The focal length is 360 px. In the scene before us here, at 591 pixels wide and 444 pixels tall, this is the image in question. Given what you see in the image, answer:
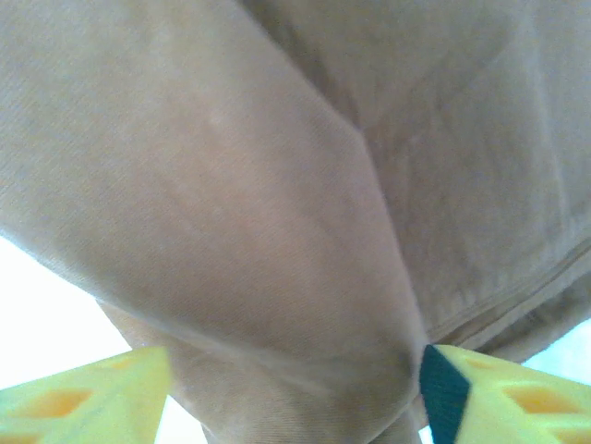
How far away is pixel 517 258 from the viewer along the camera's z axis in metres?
0.175

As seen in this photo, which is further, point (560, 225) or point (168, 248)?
point (560, 225)

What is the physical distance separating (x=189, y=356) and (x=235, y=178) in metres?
0.061

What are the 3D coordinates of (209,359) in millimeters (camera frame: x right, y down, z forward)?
(-28, 44, 119)

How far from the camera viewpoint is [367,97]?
5.45 inches

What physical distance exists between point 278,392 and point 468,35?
14.6 cm

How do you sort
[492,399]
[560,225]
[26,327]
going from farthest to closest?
[560,225], [26,327], [492,399]

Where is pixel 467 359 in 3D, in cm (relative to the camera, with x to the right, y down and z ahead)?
(3.8, 2.9, 7.9)

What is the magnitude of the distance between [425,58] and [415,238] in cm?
7.2

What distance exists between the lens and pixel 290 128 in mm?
111

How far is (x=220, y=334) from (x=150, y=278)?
26 mm

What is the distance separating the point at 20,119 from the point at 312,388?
0.112 metres

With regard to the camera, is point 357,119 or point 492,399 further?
point 357,119

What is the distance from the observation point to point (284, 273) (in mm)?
109

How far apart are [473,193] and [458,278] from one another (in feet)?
0.131

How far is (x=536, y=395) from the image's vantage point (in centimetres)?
6.7

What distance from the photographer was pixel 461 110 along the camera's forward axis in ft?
0.473

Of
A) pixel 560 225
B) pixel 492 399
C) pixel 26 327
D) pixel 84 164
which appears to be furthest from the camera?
pixel 560 225

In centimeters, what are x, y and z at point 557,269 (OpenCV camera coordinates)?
(13.7, 2.3, 18.8)

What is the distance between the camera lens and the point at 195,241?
4.04 inches

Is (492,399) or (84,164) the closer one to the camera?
(492,399)

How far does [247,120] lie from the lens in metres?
0.106

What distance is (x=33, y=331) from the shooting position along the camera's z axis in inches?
5.22
